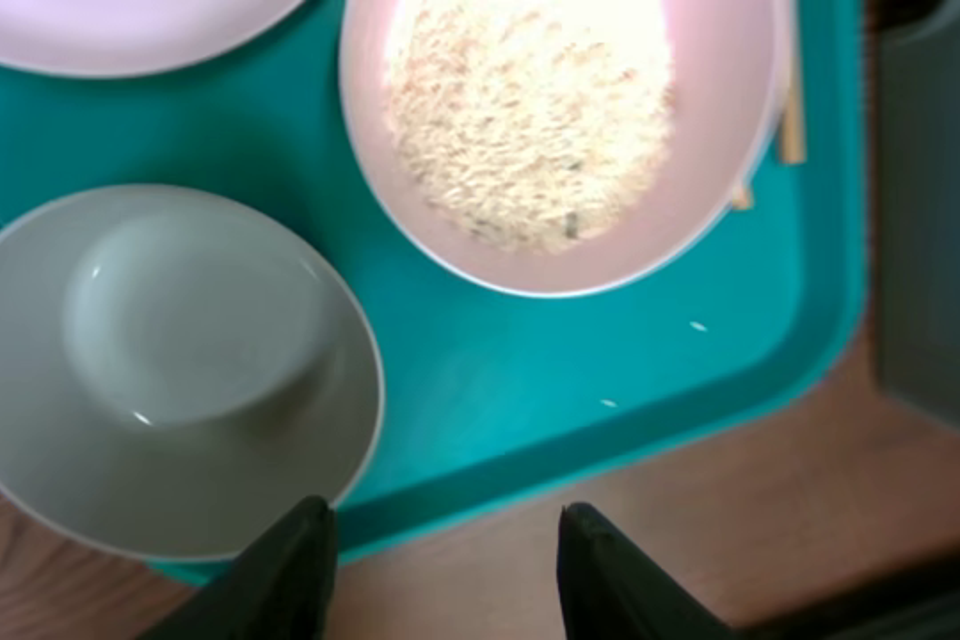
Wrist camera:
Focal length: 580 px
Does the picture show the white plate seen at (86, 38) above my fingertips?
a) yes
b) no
a
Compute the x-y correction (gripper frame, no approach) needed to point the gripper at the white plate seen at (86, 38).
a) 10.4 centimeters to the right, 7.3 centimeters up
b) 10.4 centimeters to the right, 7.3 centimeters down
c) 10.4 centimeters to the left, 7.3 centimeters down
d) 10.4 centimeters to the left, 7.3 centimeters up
d
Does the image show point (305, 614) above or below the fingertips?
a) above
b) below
b
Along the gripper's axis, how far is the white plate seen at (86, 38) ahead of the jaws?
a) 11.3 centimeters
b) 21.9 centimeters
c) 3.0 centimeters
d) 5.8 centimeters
a
